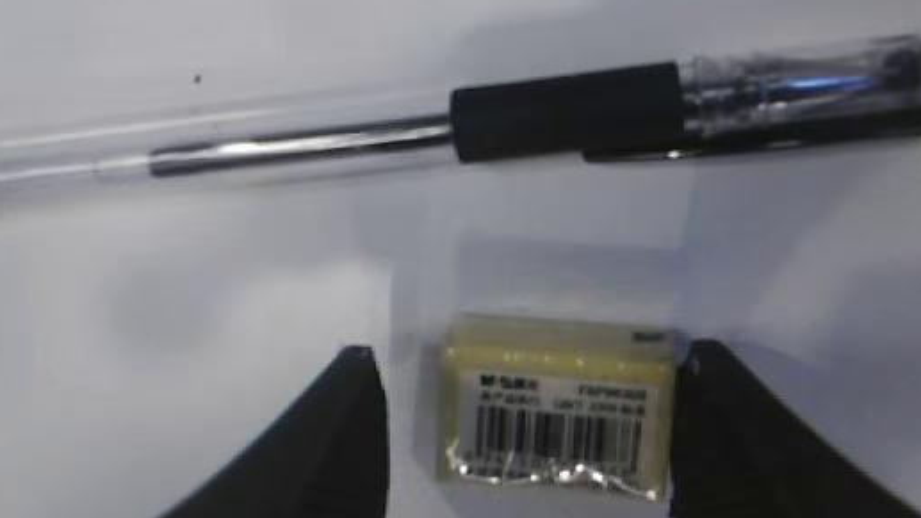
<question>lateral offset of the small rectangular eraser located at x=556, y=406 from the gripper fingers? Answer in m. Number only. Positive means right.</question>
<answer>0.004</answer>
